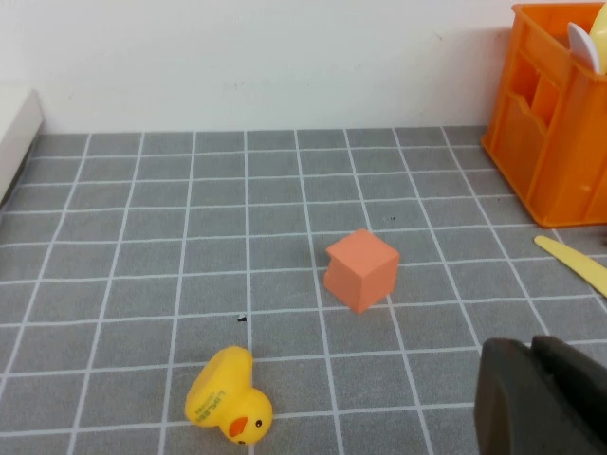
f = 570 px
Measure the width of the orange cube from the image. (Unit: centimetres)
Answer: roughly 5 centimeters
